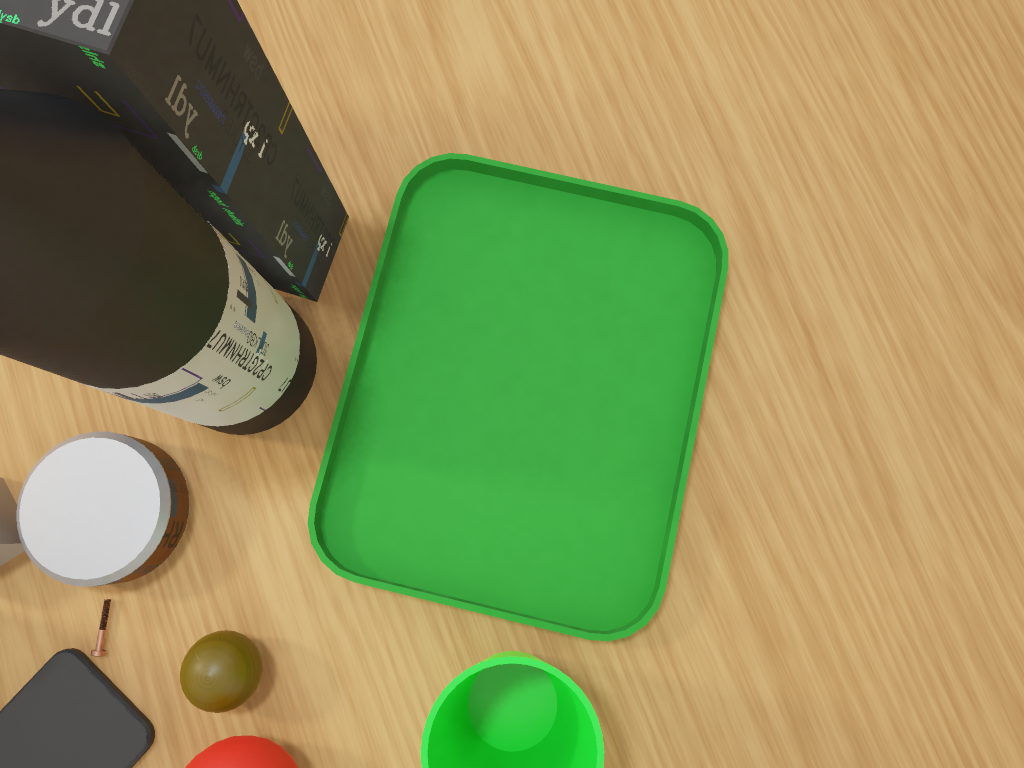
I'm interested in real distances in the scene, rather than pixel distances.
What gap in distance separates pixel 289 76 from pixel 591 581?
0.37 metres

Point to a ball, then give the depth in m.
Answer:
(221, 671), 0.420 m

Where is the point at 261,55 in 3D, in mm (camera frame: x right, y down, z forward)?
(-104, -136, 334)

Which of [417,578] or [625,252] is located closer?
[417,578]

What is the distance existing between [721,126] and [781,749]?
37.8cm

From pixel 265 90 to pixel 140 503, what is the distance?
0.772 feet

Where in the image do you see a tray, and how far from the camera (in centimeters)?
[523, 397], 48.5 centimeters

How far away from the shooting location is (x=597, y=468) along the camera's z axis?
47.7 centimetres

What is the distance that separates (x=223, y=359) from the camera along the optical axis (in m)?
0.36

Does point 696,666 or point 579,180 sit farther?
point 579,180

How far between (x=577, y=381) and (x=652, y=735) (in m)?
0.21

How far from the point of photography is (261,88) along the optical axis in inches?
13.51

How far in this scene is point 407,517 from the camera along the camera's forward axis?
0.47 metres

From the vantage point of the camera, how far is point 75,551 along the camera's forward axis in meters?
0.44

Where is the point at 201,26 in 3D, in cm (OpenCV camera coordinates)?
(-11.0, -12.7, 28.5)

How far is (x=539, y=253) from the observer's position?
502mm

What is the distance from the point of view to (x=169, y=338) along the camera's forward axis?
0.31m

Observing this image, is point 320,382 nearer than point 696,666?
No

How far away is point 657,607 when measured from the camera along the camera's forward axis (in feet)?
1.47
